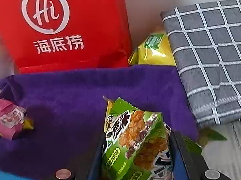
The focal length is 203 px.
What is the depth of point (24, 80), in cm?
35.6
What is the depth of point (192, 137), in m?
0.22
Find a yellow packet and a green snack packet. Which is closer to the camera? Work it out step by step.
Yellow packet: at (153, 49), depth ≈ 34.4 cm
Green snack packet: at (134, 150), depth ≈ 8.6 cm
Comparison: 8.6 < 34.4
Answer: green snack packet
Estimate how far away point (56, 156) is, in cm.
25.8
